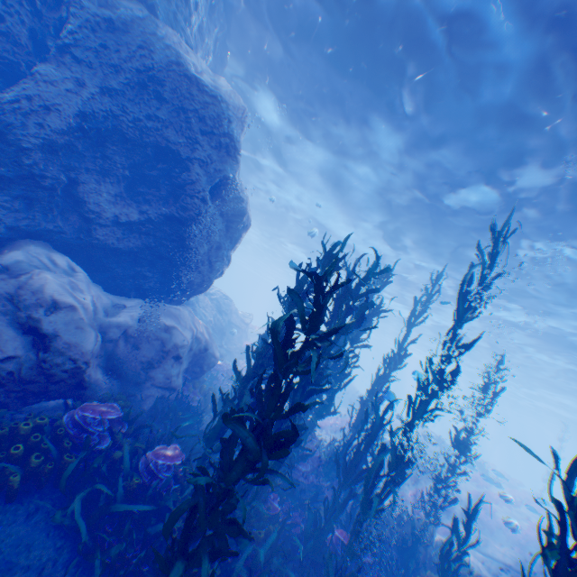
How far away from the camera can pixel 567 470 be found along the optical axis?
10.5ft

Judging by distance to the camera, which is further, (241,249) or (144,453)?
(241,249)

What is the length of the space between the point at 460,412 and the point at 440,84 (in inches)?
366

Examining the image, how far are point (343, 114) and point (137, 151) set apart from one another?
7733 mm

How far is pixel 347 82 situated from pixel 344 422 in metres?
19.8

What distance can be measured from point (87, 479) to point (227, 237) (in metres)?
7.49

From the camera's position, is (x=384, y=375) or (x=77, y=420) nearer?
(x=77, y=420)

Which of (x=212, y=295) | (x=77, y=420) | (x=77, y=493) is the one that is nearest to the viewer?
(x=77, y=493)

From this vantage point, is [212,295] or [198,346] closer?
[198,346]

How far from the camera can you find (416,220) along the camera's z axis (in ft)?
49.7

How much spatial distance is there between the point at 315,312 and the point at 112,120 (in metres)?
7.53

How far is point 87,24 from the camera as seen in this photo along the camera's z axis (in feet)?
22.6

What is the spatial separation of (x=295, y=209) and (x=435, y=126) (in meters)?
13.9

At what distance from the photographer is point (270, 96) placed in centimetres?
1255

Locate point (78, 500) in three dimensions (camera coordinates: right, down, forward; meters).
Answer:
(-3.26, 3.30, 4.49)

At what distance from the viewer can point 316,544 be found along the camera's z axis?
242 inches

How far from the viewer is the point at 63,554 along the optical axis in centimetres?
427

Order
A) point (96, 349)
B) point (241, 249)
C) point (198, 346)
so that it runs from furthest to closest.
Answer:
point (241, 249) > point (198, 346) > point (96, 349)

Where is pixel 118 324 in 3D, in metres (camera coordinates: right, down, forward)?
(-4.32, 0.91, 7.34)

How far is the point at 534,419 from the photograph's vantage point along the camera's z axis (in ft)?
177

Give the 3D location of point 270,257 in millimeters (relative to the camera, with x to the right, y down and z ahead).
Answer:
(-2870, -5077, 47094)

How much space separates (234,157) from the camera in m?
8.90

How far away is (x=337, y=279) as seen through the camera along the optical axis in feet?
12.2
